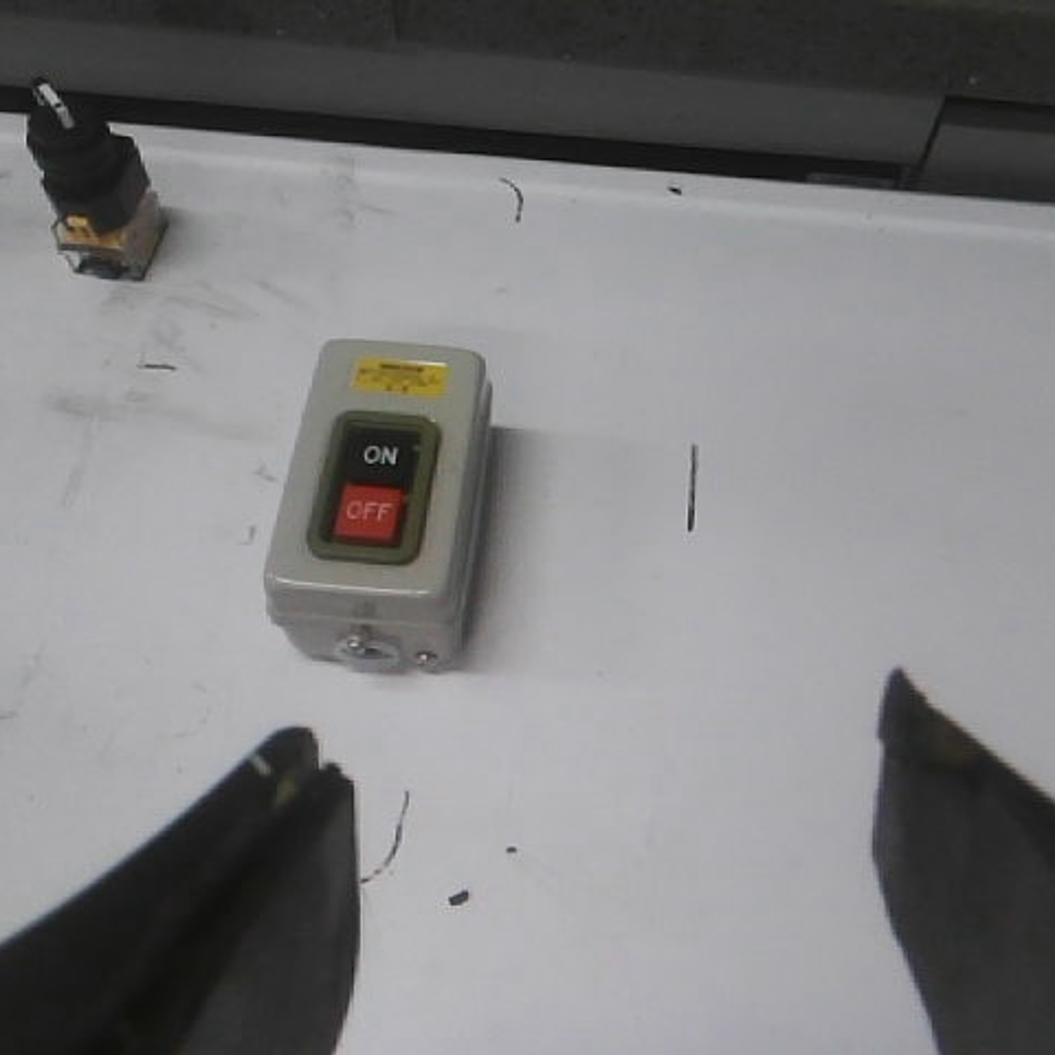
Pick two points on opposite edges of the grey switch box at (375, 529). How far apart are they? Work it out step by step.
True size: about 10.5 cm
Edge pixels: (355, 666), (403, 347)
Size in the image = sqrt((403 - 355)^2 + (666 - 347)^2) = 323 px
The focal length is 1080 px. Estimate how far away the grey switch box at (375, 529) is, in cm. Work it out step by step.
Depth = focal length * true size / size in the image = 1080 * 10.5 / 323 = 35.1 cm
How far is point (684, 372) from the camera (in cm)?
42.2
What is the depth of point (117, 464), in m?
0.39
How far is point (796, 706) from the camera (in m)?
0.35
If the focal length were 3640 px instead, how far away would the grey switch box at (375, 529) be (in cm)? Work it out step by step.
Depth = focal length * true size / size in the image = 3640 * 10.5 / 323 = 118.3 cm
